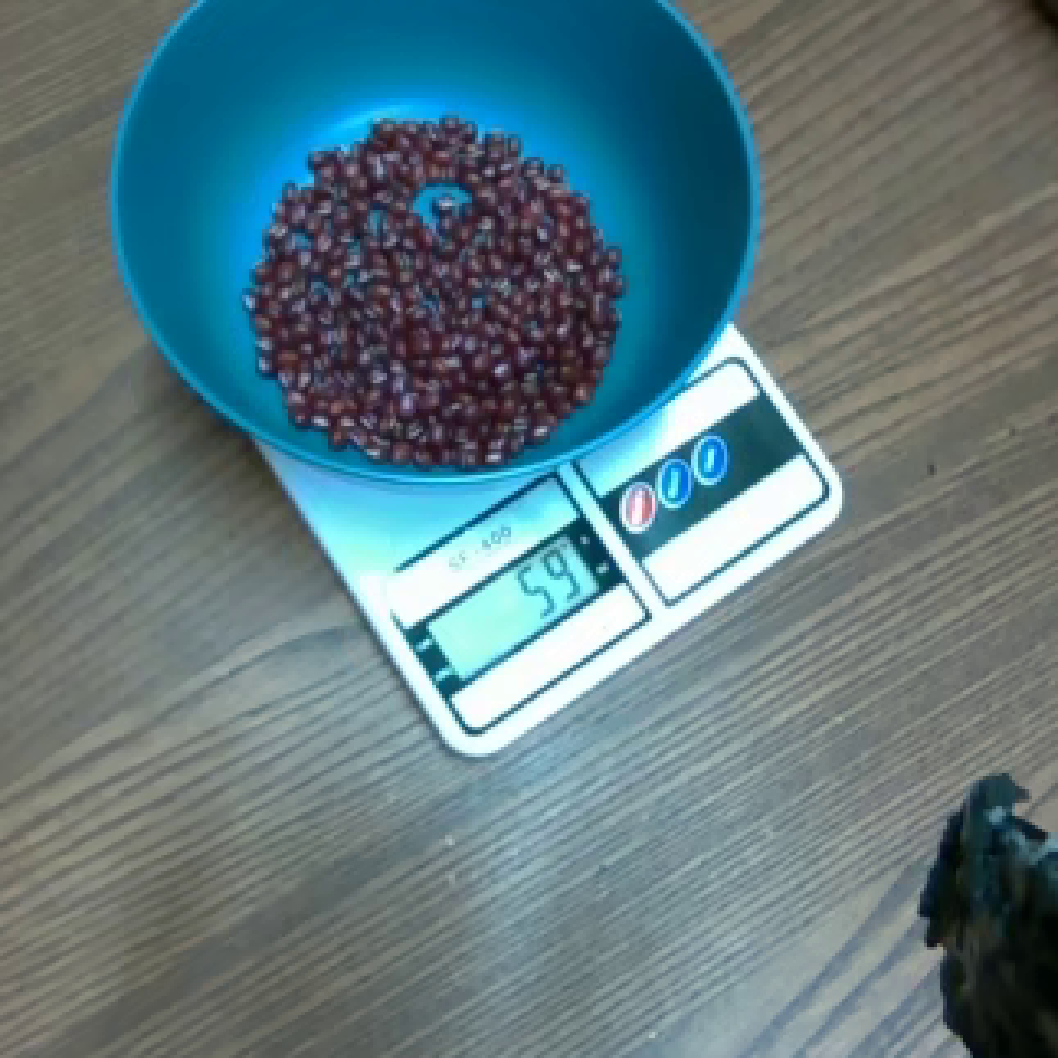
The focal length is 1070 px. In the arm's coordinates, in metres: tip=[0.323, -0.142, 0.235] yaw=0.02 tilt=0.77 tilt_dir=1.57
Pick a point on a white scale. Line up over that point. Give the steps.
White scale: pixel (522, 578)
Where the gripper would land: (421, 839)
Gap right in the picture ≈ 0.031 m
Gap up in the picture ≈ 0.078 m
Picture right, in the arm's axes = (cos(yaw), sin(yaw)) = (cos(0.02), sin(0.02)) = (1.000, 0.020)
Picture up, in the arm's axes = (-sin(yaw), cos(yaw)) = (-0.020, 1.000)
Move = gap right × picture right + gap up × picture up = 0.031 × (1.000, 0.020) + 0.078 × (-0.020, 1.000) = (0.029, 0.079) m
New position = tip + move = (0.323, -0.142) + (0.029, 0.079) = (0.352, -0.063) m
Distance to move = √(0.029² + 0.079²) = 0.084 m
Lined up before moving (within 0.02 m)? 0.084 ≥ 0.02, so no
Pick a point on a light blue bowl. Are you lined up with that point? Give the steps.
Light blue bowl: pixel (414, 14)
Where the gripper would land: (421, 839)
Gap right in the picture ≈ -0.005 m
Gap up in the picture ≈ 0.239 m
Picture right, in the arm's axes = (cos(yaw), sin(yaw)) = (cos(0.02), sin(0.02)) = (1.000, 0.020)
Picture up, in the arm's axes = (-sin(yaw), cos(yaw)) = (-0.020, 1.000)
Move = gap right × picture right + gap up × picture up = -0.005 × (1.000, 0.020) + 0.239 × (-0.020, 1.000) = (-0.010, 0.239) m
New position = tip + move = (0.323, -0.142) + (-0.010, 0.239) = (0.313, 0.097) m
Distance to move = √((-0.010)² + 0.239²) = 0.239 m
Lined up (within 0.02 m)? 0.239 ≥ 0.02, so no
